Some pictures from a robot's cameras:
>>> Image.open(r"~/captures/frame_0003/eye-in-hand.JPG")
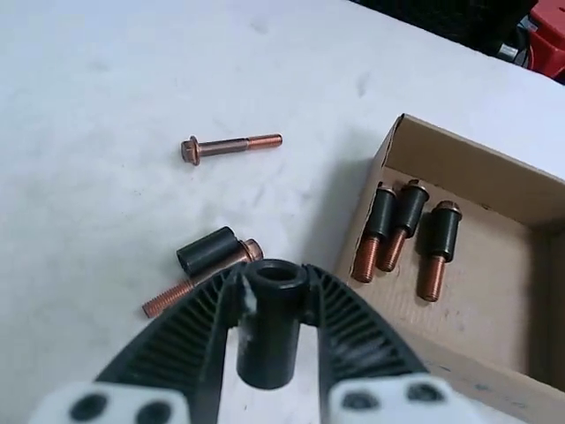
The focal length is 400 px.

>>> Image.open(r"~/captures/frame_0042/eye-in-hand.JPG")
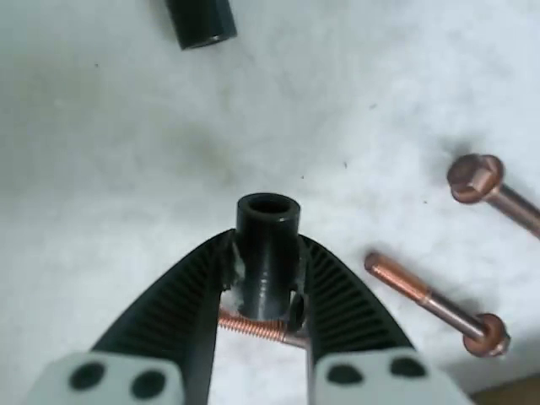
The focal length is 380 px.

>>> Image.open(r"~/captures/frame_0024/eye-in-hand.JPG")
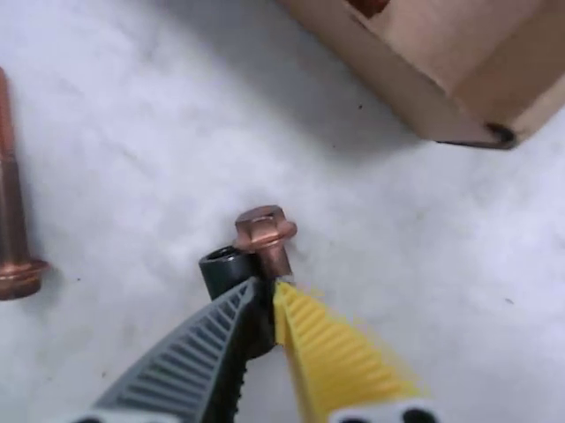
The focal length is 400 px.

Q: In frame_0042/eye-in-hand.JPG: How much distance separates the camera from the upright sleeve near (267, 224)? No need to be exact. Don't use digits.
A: Four inches.
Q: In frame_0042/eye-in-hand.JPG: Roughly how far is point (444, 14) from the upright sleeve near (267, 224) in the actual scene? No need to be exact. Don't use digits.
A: Four inches.
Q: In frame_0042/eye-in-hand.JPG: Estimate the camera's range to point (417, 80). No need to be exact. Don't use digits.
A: Five inches.
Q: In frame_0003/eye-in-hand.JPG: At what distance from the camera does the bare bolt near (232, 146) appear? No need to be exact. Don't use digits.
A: Eleven inches.
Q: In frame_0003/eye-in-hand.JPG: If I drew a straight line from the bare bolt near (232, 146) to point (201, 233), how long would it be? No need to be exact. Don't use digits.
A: Three inches.
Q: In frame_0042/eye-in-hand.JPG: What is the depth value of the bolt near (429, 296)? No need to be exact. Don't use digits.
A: Six inches.
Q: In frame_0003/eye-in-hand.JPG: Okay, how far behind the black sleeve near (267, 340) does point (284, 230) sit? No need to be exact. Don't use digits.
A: Six inches.
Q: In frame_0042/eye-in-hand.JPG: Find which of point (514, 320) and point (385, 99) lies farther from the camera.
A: Point (514, 320).
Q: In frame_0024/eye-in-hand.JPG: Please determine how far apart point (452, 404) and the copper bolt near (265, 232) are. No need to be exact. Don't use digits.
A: Four inches.
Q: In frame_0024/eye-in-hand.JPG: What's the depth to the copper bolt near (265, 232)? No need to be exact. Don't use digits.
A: Four inches.
